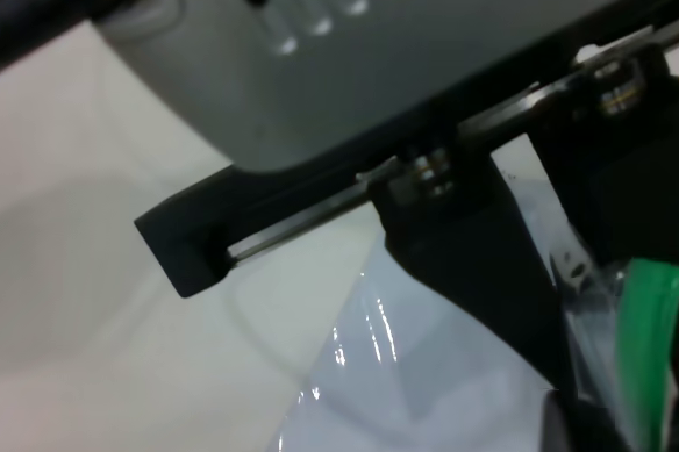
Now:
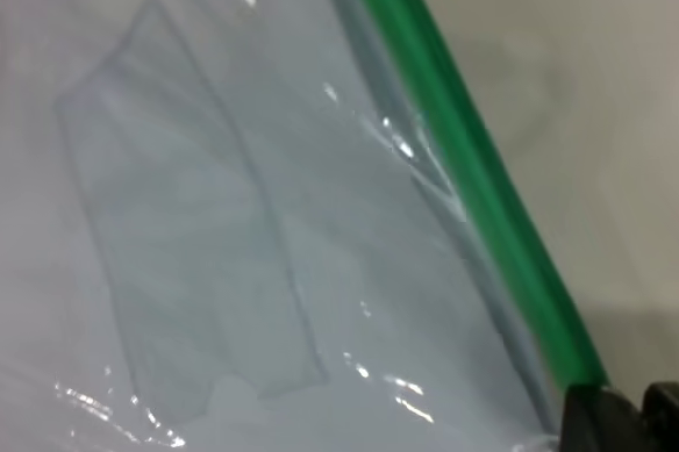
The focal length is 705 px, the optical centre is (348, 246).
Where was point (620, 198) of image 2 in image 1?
out of view
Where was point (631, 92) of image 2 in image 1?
out of view
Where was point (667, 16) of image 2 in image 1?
out of view
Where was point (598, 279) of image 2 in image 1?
out of view
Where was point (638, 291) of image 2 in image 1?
out of view
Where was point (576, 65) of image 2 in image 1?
out of view
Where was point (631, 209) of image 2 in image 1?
out of view
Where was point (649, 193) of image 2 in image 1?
out of view
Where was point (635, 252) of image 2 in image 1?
out of view
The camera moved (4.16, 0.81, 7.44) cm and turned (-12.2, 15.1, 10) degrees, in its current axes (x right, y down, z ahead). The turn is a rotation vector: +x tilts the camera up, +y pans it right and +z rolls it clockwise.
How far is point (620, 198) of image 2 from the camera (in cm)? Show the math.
In image 1: out of view, so can't triangulate
Estimated depth: about 16.2 cm
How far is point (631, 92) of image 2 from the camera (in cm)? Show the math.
In image 1: out of view, so can't triangulate
Estimated depth: about 16.5 cm
